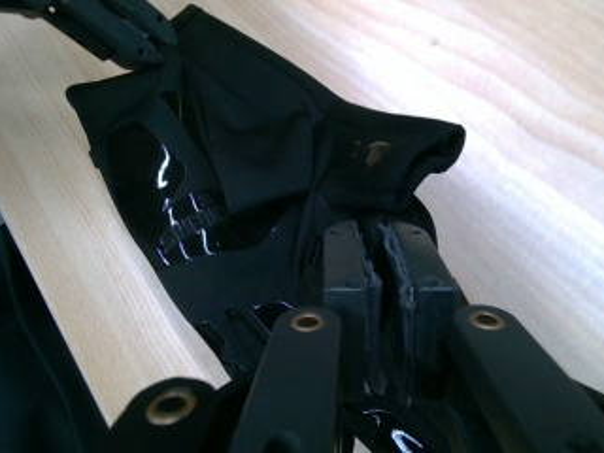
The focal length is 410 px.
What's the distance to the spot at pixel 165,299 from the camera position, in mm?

199 millimeters

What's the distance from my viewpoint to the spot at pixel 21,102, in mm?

267 millimeters

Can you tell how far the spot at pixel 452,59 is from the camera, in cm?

19.7 centimeters

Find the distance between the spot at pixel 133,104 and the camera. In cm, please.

17.7 centimeters

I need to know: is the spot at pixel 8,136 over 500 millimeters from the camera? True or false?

False

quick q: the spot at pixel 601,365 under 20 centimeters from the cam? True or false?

True

